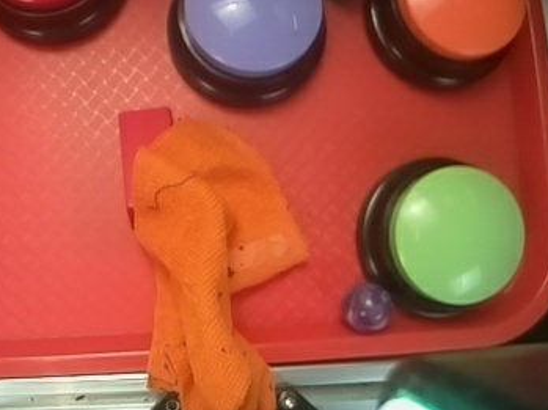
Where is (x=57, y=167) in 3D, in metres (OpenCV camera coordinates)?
(-0.124, -0.023, 0.287)

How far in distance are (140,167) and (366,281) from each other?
141mm

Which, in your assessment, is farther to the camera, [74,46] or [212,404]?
[74,46]

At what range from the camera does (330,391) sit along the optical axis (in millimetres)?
295

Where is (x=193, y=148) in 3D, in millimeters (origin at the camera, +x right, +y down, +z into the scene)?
(-42, -30, 278)

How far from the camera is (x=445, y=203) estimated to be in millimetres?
281

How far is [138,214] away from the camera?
0.269 metres

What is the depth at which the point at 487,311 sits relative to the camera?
1.001ft

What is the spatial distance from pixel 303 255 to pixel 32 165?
0.537 ft

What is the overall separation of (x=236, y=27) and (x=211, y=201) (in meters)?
0.093

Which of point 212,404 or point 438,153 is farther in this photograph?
point 438,153

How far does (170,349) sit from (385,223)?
0.428 feet

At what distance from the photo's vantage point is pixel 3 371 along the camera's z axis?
259 millimetres

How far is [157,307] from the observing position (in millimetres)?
275

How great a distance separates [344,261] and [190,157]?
0.105 m

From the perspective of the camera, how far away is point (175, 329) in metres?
0.257

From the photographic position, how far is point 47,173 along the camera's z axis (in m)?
0.286

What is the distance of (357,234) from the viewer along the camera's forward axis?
0.993 ft

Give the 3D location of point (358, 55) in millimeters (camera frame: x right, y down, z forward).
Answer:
(50, -88, 322)

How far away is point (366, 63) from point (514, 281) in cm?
15.2
